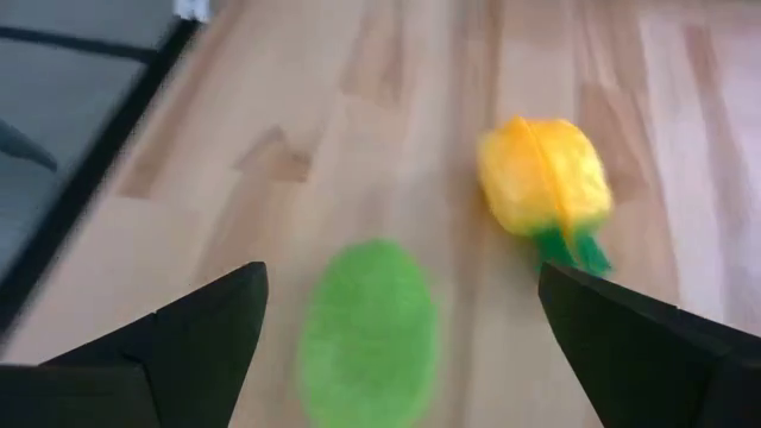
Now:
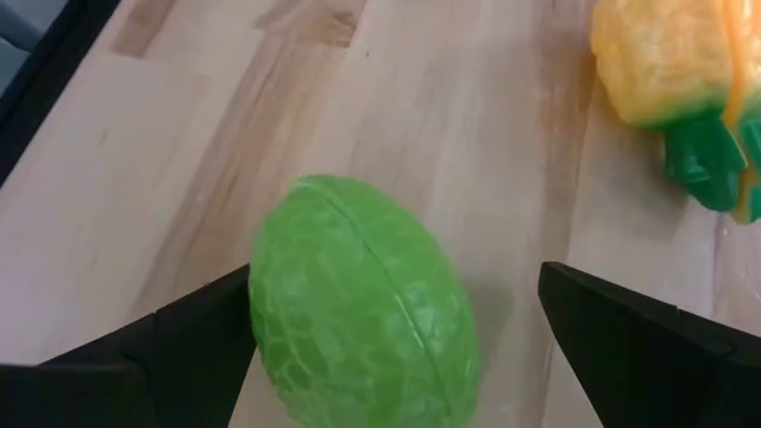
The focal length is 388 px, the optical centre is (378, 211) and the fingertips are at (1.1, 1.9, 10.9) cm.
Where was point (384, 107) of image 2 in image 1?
[334, 227]
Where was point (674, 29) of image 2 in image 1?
[519, 179]
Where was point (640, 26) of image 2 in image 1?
[499, 175]
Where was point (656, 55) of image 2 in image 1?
[512, 195]
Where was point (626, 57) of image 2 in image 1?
[497, 193]
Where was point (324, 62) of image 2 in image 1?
[287, 194]
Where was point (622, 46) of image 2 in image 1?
[494, 185]
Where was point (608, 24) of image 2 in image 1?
[484, 169]
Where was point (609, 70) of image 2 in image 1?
[491, 198]
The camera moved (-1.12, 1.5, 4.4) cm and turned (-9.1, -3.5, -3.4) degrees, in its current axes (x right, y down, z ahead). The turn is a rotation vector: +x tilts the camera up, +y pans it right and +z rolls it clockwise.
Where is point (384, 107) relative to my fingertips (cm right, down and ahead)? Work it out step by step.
Match in image 1: (334, 227)
Lens distortion: small
Corrected for the turn = (334, 227) rotated by (9.1, 3.5, 3.4) degrees = (359, 163)
Parallax in y = 163 - 107 = 56 px
Pixels from centre = 163 - 211 = -48 px
Depth = (focal length * move down - pixels from centre * move ahead) / parallax = (388 * 1.5 - (-48) * 4.4) / 56 = (582 - (-211.2)) / 56 = 793.2 / 56 = 14.2 cm
Right of the camera = (x - centre x) * depth / focal length = (384 - 378) * 14.2 / 388 = 0.2 cm
Down from the camera = (y - centre y) * depth / focal length = (107 - 211) * 14.2 / 388 = -3.8 cm
From the fingertips = (right, down, depth) - fingertips = (0.2, -3.8, 14.2) - (1.1, 1.9, 10.9) = (-0.9, -5.7, 3.3) cm
Between the fingers? no
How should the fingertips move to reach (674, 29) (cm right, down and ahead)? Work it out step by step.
Match in image 1: (519, 179)
Lens distortion: small
Corrected for the turn = (519, 179) rotated by (9.1, 3.5, 3.4) degrees = (554, 124)
Parallax in x = 554 - 674 = -120 px
Pixels from centre = 554 - 378 = 176 px
Depth = (focal length * move right - pixels from centre * move ahead) / parallax = (388 * (-1.12) - 176 * 4.4) / (-120) = (-434.56 - 774.4) / (-120) = -1208.96 / (-120) = 10.1 cm
Right of the camera = (x - centre x) * depth / focal length = (674 - 378) * 10.1 / 388 = 7.7 cm
Down from the camera = (y - centre y) * depth / focal length = (29 - 211) * 10.1 / 388 = -4.7 cm
From the fingertips = (right, down, depth) - fingertips = (7.7, -4.7, 10.1) - (1.1, 1.9, 10.9) = (6.6, -6.6, -0.8) cm
Between the fingers? no
